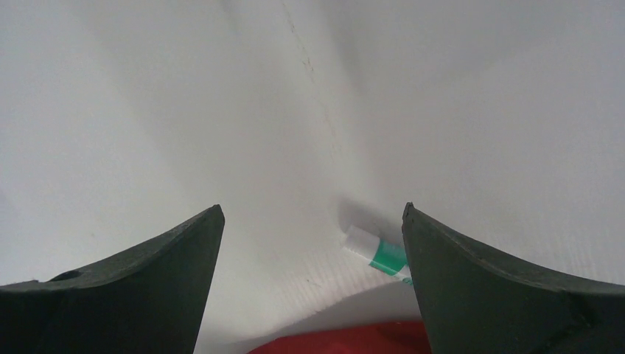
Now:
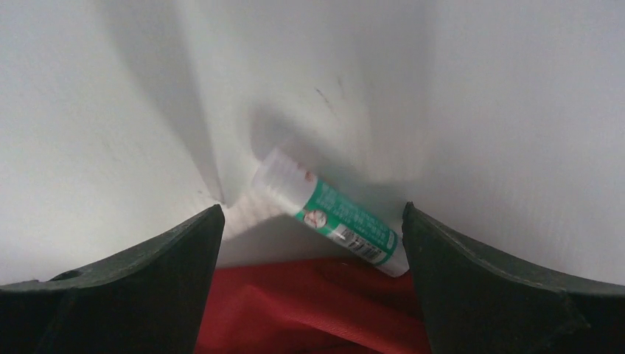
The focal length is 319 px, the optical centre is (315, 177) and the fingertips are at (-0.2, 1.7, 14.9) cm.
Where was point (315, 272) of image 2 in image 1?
[377, 331]
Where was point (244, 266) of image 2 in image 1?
[332, 330]
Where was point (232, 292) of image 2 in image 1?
[325, 347]
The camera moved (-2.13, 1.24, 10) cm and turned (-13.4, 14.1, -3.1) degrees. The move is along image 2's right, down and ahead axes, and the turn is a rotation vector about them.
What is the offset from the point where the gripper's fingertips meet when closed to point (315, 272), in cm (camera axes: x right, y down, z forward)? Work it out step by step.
Same point in image 1: (377, 331)
Lens distortion: small, but the shift is too small to rely on once the turn is undone
Estimated depth ≈ 14.8 cm
Right of the camera = (x − centre x) × depth / focal length = (315 − 315) × 14.8 / 319 = 0.0 cm
Down from the camera = (y − centre y) × depth / focal length = (272 − 177) × 14.8 / 319 = 4.4 cm
From the fingertips = (right, down, depth) − fingertips = (0.0, 4.4, 14.8) − (-0.2, 1.7, 14.9) = (0.2, 2.7, -0.1) cm
Between the fingers? maybe
